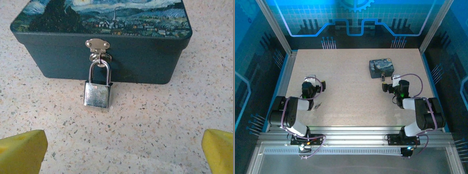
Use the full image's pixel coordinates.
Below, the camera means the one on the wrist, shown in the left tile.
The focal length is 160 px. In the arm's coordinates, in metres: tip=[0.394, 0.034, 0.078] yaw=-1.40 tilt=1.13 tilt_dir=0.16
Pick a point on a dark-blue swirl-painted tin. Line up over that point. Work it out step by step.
Dark-blue swirl-painted tin: at (125, 60)
Spot straight below the gripper: (122, 161)
Offset right in the image ≈ 0.004 m
Offset up in the image ≈ 0.088 m
Image right, in the arm's axes = (cos(yaw), sin(yaw)) = (cos(-1.40), sin(-1.40)) = (0.170, -0.985)
Image up, in the arm's axes = (-sin(yaw), cos(yaw)) = (0.985, 0.170)
Move = offset right * image right + offset up * image up = 0.004 * (0.170, -0.985) + 0.088 * (0.985, 0.170) = (0.087, 0.011) m
New position = tip + move = (0.394, 0.034) + (0.087, 0.011) = (0.481, 0.045) m
Distance to move = sqrt(0.087^2 + 0.011^2) = 0.088 m
Lined up before the move (within 0.02 m)? 0.088 >= 0.02, so no
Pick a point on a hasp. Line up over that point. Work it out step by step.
Hasp: at (97, 46)
Spot straight below the gripper: (122, 161)
Offset right in the image ≈ -0.023 m
Offset up in the image ≈ 0.087 m
Image right, in the arm's axes = (cos(yaw), sin(yaw)) = (cos(-1.40), sin(-1.40)) = (0.170, -0.985)
Image up, in the arm's axes = (-sin(yaw), cos(yaw)) = (0.985, 0.170)
Move = offset right * image right + offset up * image up = -0.023 * (0.170, -0.985) + 0.087 * (0.985, 0.170) = (0.082, 0.037) m
New position = tip + move = (0.394, 0.034) + (0.082, 0.037) = (0.476, 0.071) m
Distance to move = sqrt(0.082^2 + 0.037^2) = 0.090 m
Lined up before the move (within 0.02 m)? 0.090 >= 0.02, so no
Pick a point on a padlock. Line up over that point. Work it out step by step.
Padlock: at (97, 94)
Spot straight below the gripper: (122, 161)
Offset right in the image ≈ -0.025 m
Offset up in the image ≈ 0.060 m
Image right, in the arm's axes = (cos(yaw), sin(yaw)) = (cos(-1.40), sin(-1.40)) = (0.170, -0.985)
Image up, in the arm's axes = (-sin(yaw), cos(yaw)) = (0.985, 0.170)
Move = offset right * image right + offset up * image up = -0.025 * (0.170, -0.985) + 0.060 * (0.985, 0.170) = (0.055, 0.035) m
New position = tip + move = (0.394, 0.034) + (0.055, 0.035) = (0.449, 0.069) m
Distance to move = sqrt(0.055^2 + 0.035^2) = 0.065 m
Lined up before the move (within 0.02 m)? 0.065 >= 0.02, so no
